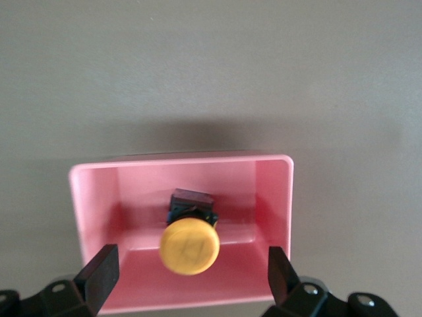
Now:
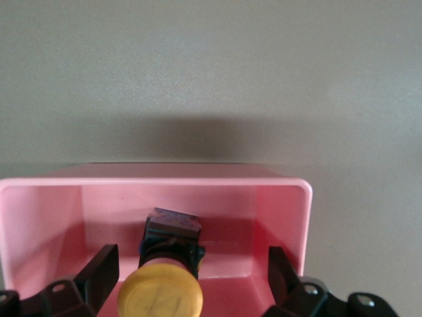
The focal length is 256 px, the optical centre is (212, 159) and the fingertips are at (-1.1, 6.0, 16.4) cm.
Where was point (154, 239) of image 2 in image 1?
[179, 209]
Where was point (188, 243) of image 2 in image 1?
[205, 211]
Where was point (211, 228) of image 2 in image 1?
[221, 205]
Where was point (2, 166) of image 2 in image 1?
[58, 161]
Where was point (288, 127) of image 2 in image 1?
[278, 119]
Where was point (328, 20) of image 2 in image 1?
[305, 33]
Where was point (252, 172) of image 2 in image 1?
[249, 152]
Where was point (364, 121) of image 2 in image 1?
[340, 111]
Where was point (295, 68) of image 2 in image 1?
[281, 72]
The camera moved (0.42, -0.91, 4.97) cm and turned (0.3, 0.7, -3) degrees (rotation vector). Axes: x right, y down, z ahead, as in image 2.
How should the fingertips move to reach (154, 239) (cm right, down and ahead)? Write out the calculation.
In image 1: (179, 209)
Lens distortion: small
With the camera's turn undone = (179, 209) rotated by (-0.3, -0.7, 3) degrees = (173, 209)
Parallax in y = 209 − 239 = -30 px
Pixels from centre = 209 − 159 = 50 px
Depth = (focal length × move down − pixels from centre × move ahead) ÷ parallax = (256 × (-0.91) − 50 × 4.97) ÷ (-30) = (-232.96 − 248.5) ÷ (-30) = -481.46 ÷ (-30) = 16.0 cm
Right of the camera = (x − centre x) × depth ÷ focal length = (154 − 212) × 16.0 ÷ 256 = -3.6 cm
Down from the camera = (y − centre y) × depth ÷ focal length = (239 − 159) × 16.0 ÷ 256 = 5.0 cm
From the fingertips = (right, down, depth) − fingertips = (-3.6, 5.0, 16.0) − (-1.1, 6.0, 16.4) = (-2.5, -1.0, -0.4) cm
Between the fingers? maybe
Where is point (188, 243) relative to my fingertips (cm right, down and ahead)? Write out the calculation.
In image 1: (205, 211)
Lens distortion: small
With the camera's turn undone = (205, 211) rotated by (-0.3, -0.7, 3) degrees = (199, 212)
Parallax in y = 212 − 243 = -31 px
Pixels from centre = 212 − 159 = 53 px
Depth = (focal length × move down − pixels from centre × move ahead) ÷ parallax = (256 × (-0.91) − 53 × 4.97) ÷ (-31) = (-232.96 − 263.41) ÷ (-31) = -496.37 ÷ (-31) = 16.0 cm
Right of the camera = (x − centre x) × depth ÷ focal length = (188 − 212) × 16.0 ÷ 256 = -1.5 cm
Down from the camera = (y − centre y) × depth ÷ focal length = (243 − 159) × 16.0 ÷ 256 = 5.2 cm
From the fingertips = (right, down, depth) − fingertips = (-1.5, 5.2, 16.0) − (-1.1, 6.0, 16.4) = (-0.4, -0.8, -0.4) cm
Between the fingers? yes
